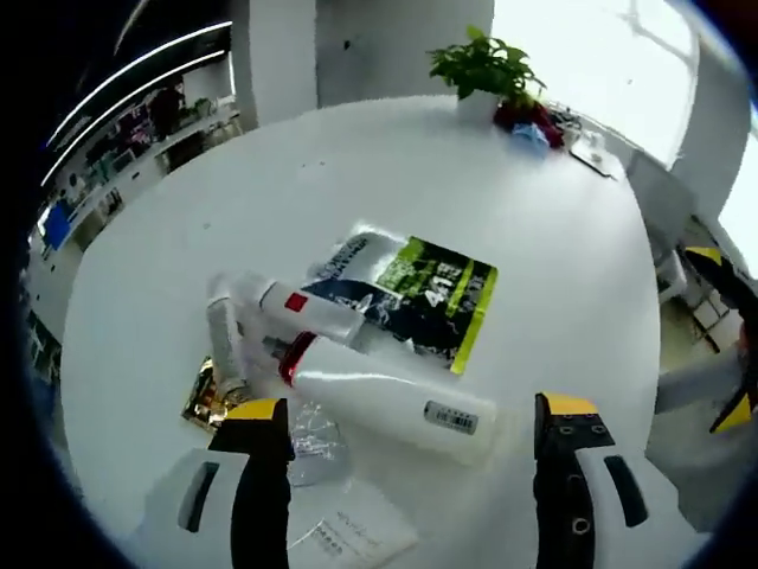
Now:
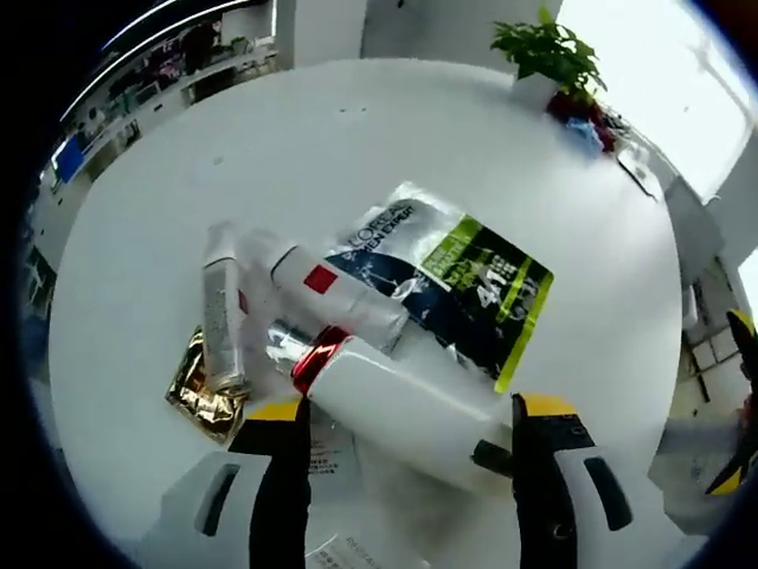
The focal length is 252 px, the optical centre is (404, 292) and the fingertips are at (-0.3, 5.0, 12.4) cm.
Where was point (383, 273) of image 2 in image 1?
[346, 294]
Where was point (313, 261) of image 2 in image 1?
[290, 290]
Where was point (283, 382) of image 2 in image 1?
[277, 383]
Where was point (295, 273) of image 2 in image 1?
[277, 301]
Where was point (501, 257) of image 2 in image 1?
[446, 264]
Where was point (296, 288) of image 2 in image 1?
[279, 312]
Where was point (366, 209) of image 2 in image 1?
[329, 247]
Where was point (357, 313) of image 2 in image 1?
[326, 323]
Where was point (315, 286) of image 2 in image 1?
[293, 307]
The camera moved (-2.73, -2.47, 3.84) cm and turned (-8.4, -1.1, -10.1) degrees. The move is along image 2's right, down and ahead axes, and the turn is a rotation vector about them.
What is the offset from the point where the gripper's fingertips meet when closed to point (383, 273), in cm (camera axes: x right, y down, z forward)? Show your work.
Match in image 1: (346, 294)
Lens distortion: small
Without the rotation = (346, 294) rotated by (8.4, 1.1, 10.1) degrees = (354, 247)
Parallax in x = 354 − 383 = -29 px
Pixels from centre = 354 − 404 = -50 px
Depth = (focal length × move right − pixels from centre × move ahead) / parallax = (252 × (-2.73) − (-50) × 3.84) / (-29) = (-687.96 − (-192)) / (-29) = -495.96 / (-29) = 17.1 cm
Right of the camera = (x − centre x) × depth / focal length = (383 − 404) × 17.1 / 252 = -1.4 cm
Down from the camera = (y − centre y) × depth / focal length = (273 − 292) × 17.1 / 252 = -1.3 cm
From the fingertips = (right, down, depth) − fingertips = (-1.4, -1.3, 17.1) − (-0.3, 5.0, 12.4) = (-1.1, -6.3, 4.7) cm
If I closed now, would that point be between the fingertips? no
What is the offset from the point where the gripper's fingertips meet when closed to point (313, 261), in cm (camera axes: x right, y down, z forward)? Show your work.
Match in image 1: (290, 290)
Lens distortion: small
Without the rotation = (290, 290) rotated by (8.4, 1.1, 10.1) degrees = (299, 233)
Parallax in y = 233 − 261 = -28 px
Pixels from centre = 233 − 292 = -59 px
Depth = (focal length × move down − pixels from centre × move ahead) / parallax = (252 × (-2.47) − (-59) × 3.84) / (-28) = (-622.44 − (-226.56)) / (-28) = -395.88 / (-28) = 14.1 cm
Right of the camera ≈ -5.4 cm
Down from the camera ≈ -1.8 cm
From the fingertips = (right, down, depth) − fingertips = (-5.4, -1.8, 14.1) − (-0.3, 5.0, 12.4) = (-5.1, -6.8, 1.7) cm
If I closed now, would that point be between the fingertips? no
